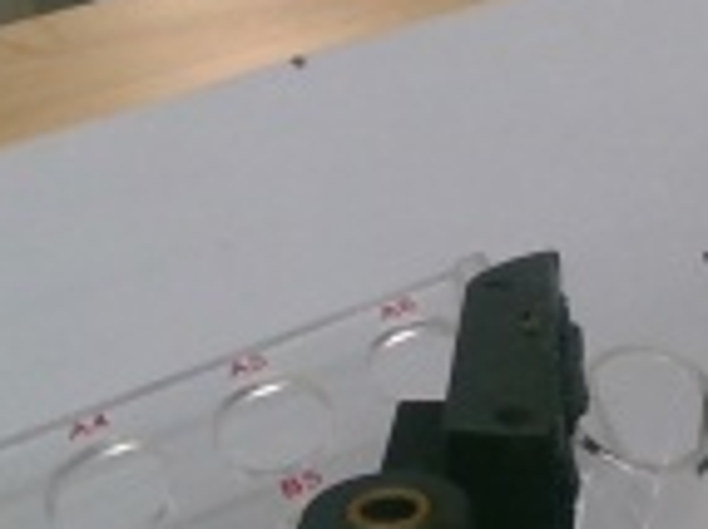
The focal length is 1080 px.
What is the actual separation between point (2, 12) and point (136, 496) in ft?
5.596

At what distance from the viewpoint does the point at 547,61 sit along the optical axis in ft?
1.099

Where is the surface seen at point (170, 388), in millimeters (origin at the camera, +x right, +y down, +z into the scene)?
(-26, 19, 165)

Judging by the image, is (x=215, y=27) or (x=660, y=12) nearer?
(x=660, y=12)

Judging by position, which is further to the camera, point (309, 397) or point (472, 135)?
point (472, 135)

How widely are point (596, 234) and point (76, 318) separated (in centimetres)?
13.2

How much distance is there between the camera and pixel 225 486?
14.5 centimetres

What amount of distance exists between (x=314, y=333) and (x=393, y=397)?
19 mm

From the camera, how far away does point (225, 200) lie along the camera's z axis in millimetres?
303

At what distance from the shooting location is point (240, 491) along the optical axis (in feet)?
0.474

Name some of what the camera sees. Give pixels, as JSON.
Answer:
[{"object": "clear tube", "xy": [646, 407]}]

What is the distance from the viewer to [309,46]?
1.276ft

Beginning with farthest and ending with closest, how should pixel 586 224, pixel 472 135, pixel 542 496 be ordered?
pixel 472 135, pixel 586 224, pixel 542 496

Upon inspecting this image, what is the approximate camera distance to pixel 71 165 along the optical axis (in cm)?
32.1

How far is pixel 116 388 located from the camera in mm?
261

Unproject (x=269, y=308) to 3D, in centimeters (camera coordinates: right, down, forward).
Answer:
(-2.0, 1.1, 27.3)

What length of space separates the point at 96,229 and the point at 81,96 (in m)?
0.094

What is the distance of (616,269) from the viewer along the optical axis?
0.269 metres
